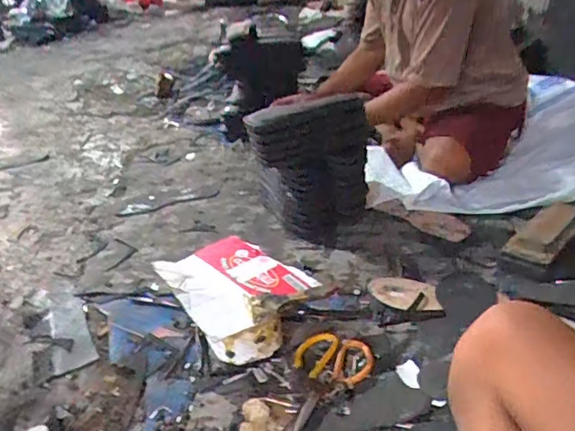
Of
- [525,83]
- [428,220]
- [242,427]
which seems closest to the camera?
[242,427]

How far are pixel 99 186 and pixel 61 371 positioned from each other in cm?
60.7

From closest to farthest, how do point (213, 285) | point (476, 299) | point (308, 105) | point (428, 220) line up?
point (213, 285) < point (476, 299) < point (428, 220) < point (308, 105)

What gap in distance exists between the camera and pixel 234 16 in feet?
8.259

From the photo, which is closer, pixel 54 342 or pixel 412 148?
pixel 54 342

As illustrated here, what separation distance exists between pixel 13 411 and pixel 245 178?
2.290 feet

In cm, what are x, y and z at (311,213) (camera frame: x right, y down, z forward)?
(5.2, -0.4, 114.2)

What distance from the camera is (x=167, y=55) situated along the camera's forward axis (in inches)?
80.84

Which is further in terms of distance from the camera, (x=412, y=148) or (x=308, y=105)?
(x=412, y=148)

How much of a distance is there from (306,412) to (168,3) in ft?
8.138

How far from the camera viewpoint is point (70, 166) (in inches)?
56.30

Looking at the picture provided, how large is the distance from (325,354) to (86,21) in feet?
7.454

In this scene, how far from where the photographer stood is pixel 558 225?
3.690 feet

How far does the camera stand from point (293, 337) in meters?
0.859

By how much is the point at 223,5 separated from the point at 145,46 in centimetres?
53.4

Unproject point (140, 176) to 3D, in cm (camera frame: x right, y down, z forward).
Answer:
(-38.2, -10.1, 135.5)

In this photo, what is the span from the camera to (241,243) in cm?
93.6

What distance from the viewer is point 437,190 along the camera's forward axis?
3.825ft

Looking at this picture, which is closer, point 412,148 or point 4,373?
point 4,373

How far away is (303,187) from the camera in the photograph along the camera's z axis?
1.134 m

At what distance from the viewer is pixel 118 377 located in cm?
80.7

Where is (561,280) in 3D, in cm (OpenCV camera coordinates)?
(48.7, 11.6, 92.9)

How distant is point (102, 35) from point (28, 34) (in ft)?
1.274
